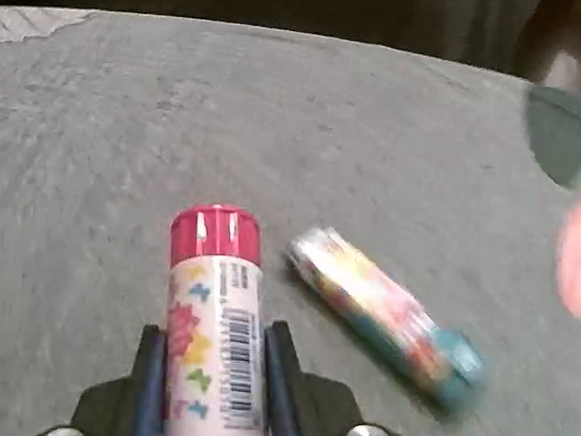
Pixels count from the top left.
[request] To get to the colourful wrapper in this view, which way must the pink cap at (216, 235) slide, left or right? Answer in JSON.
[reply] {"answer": "right"}
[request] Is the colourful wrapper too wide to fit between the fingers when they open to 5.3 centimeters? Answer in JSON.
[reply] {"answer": false}
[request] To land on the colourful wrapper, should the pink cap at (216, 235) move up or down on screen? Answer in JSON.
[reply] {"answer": "down"}
